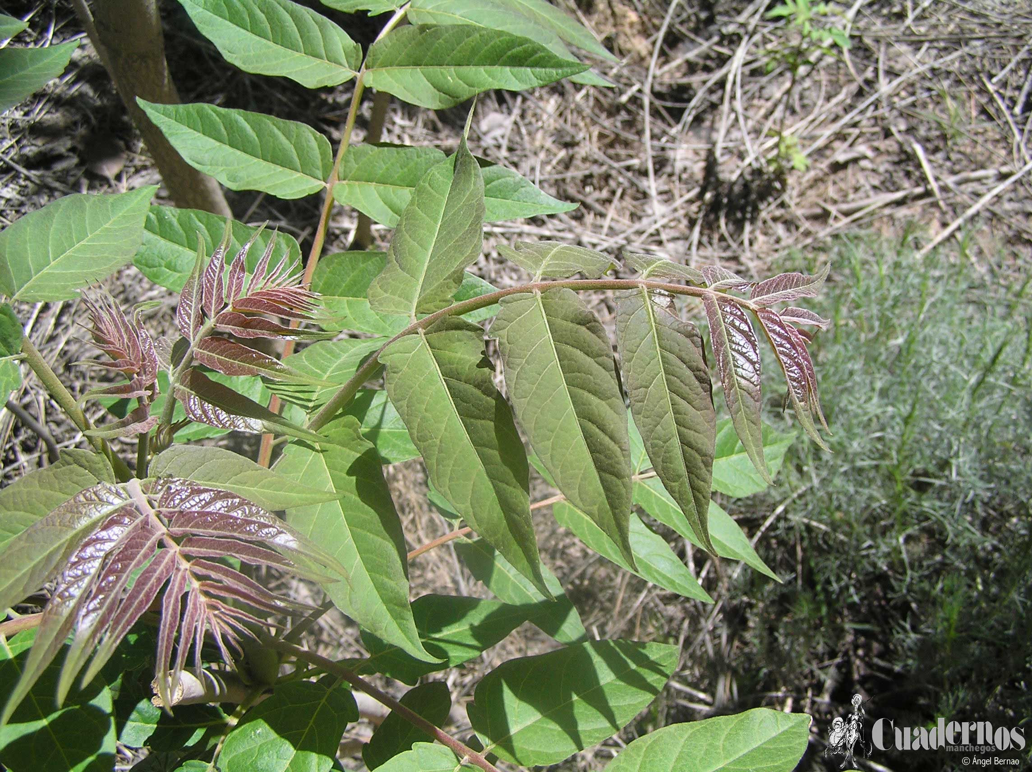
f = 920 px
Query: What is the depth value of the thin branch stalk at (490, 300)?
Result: 32.0 cm
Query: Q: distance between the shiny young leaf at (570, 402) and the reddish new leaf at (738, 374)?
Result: 5.8 cm
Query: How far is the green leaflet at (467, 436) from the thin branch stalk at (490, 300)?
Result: 5.0 cm
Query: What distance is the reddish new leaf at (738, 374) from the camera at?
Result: 30.5 cm
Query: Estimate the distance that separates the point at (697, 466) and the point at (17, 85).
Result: 33.5 cm
